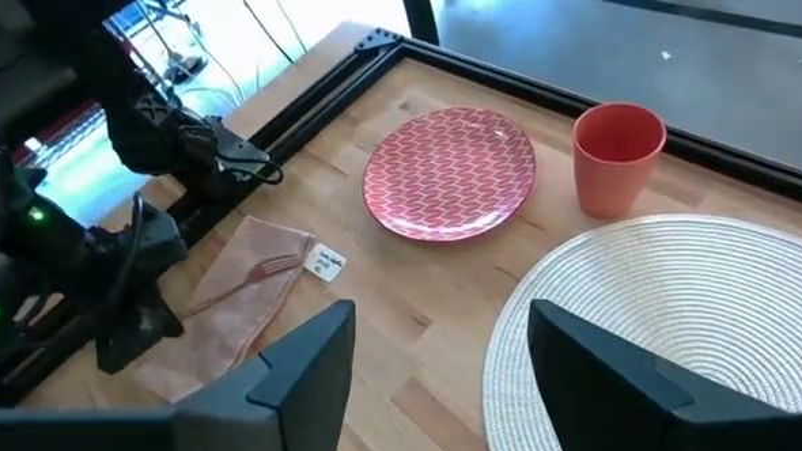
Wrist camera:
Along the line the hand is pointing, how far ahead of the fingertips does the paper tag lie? 396 mm
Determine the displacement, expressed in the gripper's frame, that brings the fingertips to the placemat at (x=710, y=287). Right: 273 mm, then down: 125 mm, then forward: 273 mm
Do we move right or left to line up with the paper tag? Left
